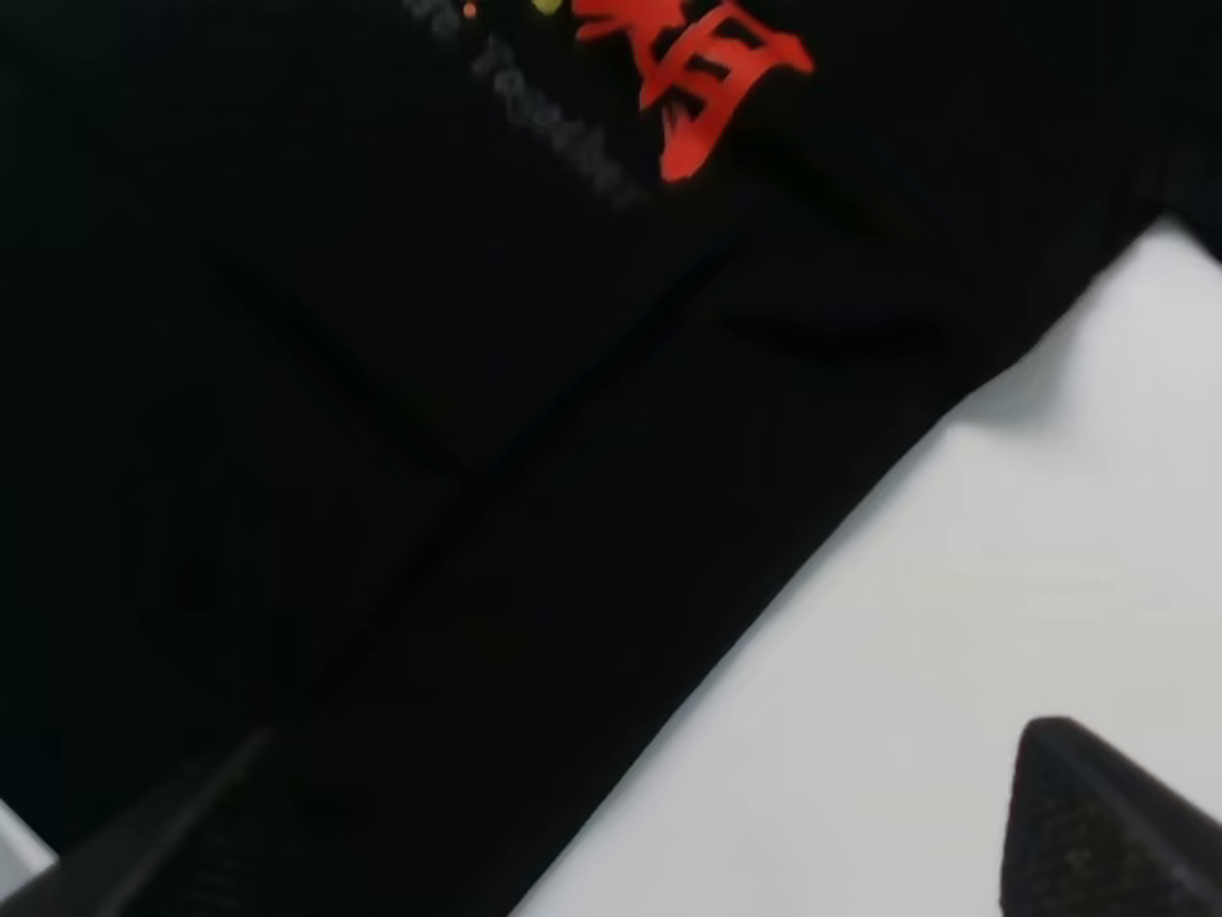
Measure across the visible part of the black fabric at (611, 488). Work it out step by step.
True span ≈ 21.5 cm
Opposite edges: (611, 41), (611, 786)
Span in the image = 786 - 41 = 745 px
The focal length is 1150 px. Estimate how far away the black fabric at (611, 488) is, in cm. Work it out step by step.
Distance from the camera = focal length × true span / span in the image = 1150 × 21.5 / 745 = 33.2 cm
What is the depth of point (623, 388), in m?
0.332
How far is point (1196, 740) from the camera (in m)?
0.330
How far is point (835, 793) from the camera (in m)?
0.323
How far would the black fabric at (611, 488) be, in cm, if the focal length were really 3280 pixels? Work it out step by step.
Distance from the camera = focal length × true span / span in the image = 3280 × 21.5 / 745 = 94.7 cm
